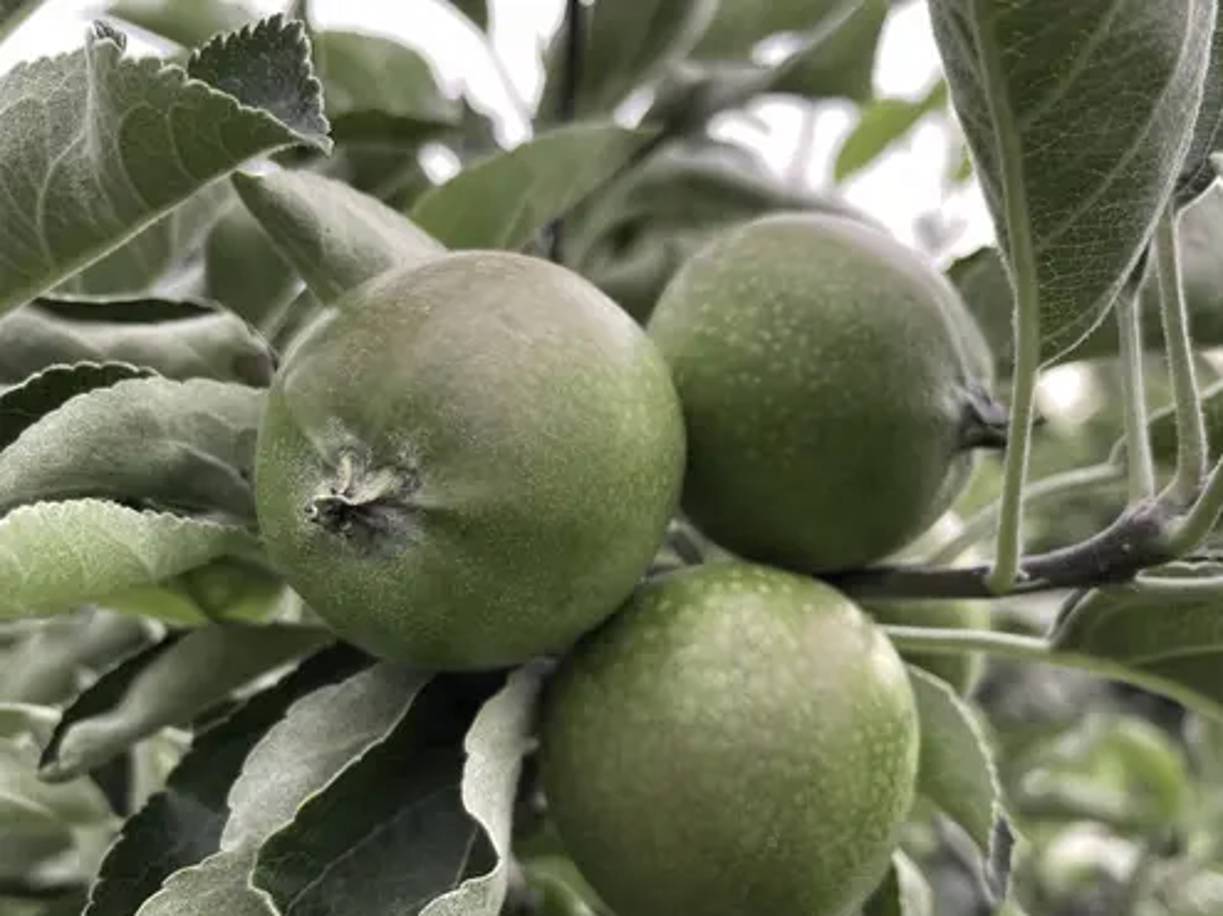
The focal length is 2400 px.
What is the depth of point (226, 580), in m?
0.29
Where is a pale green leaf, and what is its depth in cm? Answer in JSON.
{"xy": [174, 689], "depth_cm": 28.0}
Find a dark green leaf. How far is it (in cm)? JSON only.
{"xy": [372, 870], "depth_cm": 26.0}
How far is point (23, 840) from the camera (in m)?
0.30
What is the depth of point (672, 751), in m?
0.26
